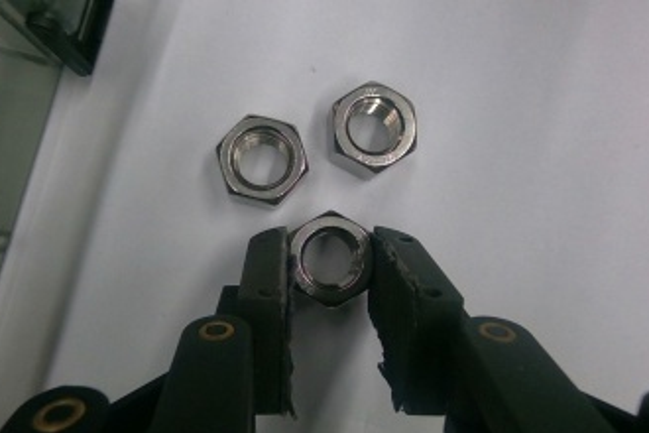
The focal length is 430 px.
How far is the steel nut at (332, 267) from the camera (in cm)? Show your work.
Real size ≈ 1.9 cm
Edges: (332, 213), (332, 306)
Size in pixels = 306 - 213 = 93 px
Distance = focal length · real size / size in pixels = 430 · 1.9 / 93 = 8.8 cm
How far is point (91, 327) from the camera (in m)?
0.111
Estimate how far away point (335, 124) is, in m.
0.105
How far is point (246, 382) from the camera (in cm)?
5.6
